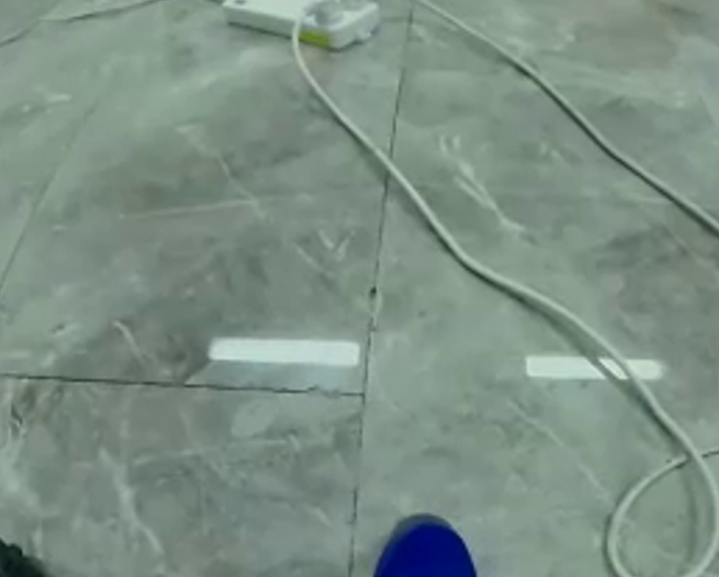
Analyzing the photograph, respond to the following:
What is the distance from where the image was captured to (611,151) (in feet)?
1.36

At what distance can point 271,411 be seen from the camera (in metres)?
0.30

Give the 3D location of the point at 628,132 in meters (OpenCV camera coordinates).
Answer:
(0.298, -0.195, 0.432)

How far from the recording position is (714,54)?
55.0 centimetres

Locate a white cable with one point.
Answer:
(614,528)

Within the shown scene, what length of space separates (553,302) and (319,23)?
44.6 cm

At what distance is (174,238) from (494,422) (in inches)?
12.87

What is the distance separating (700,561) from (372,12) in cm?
68.8

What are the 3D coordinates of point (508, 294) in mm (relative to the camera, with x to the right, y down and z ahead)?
(120, 2, 333)

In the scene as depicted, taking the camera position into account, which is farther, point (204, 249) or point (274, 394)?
point (204, 249)

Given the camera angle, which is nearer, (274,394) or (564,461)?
(564,461)

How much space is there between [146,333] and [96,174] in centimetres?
23.8

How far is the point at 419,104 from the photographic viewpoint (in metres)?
0.47

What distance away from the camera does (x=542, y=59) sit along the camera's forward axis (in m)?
0.51

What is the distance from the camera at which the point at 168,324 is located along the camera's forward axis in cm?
35.0

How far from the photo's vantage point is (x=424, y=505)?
254 millimetres

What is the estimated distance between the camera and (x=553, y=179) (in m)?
0.40

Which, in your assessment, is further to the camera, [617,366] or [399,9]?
[399,9]
